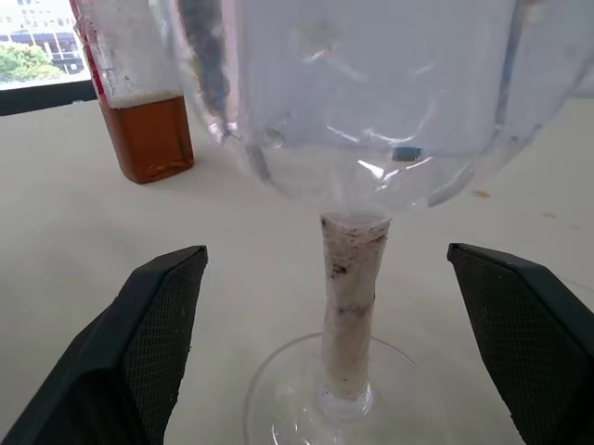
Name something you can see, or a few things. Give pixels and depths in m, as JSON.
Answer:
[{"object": "drink", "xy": [149, 139], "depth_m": 0.282}]

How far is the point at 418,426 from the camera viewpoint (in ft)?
0.364

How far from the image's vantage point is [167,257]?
86 millimetres

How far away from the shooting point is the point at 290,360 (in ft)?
0.450

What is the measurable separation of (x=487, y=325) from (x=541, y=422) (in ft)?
0.070

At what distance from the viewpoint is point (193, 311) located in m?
0.089

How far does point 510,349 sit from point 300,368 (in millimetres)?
78

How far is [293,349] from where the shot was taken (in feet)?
0.461

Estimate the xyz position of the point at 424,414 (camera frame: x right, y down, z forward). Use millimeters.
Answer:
(41, 60, 113)

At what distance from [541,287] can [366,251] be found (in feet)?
0.112

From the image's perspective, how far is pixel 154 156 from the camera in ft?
0.947

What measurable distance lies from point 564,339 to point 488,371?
0.085 feet

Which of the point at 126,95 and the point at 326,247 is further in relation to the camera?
the point at 126,95

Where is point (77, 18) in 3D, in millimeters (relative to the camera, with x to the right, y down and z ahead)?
(-141, -134, 236)

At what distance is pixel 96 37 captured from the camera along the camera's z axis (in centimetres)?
24.2

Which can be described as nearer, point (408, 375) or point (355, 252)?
point (355, 252)

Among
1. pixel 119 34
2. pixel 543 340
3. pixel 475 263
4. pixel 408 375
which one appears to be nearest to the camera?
pixel 543 340

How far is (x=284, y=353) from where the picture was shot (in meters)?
0.140
